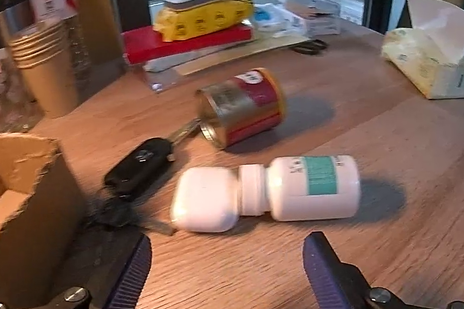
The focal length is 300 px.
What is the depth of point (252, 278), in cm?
17.0
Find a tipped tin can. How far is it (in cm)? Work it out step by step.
Location: (243, 106)
Endpoints: (229, 79), (251, 136)
Span in pixels = √((251 - 229)² + (136 - 79)²) = 61 px
Real span ≈ 5.1 cm
Depth = focal length × real span / span in pixels = 300 × 5.1 / 61 = 25.1 cm
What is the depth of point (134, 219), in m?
0.204
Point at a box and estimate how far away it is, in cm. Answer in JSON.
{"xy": [5, 180], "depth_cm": 22.2}
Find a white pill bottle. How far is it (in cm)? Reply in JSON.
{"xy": [307, 187], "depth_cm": 17.3}
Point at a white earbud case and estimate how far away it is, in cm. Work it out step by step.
Location: (204, 199)
Endpoints: (172, 199), (238, 199)
Span in pixels = 238 - 172 = 66 px
Real span ≈ 4.5 cm
Depth = focal length × real span / span in pixels = 300 × 4.5 / 66 = 20.5 cm
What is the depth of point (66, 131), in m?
0.305
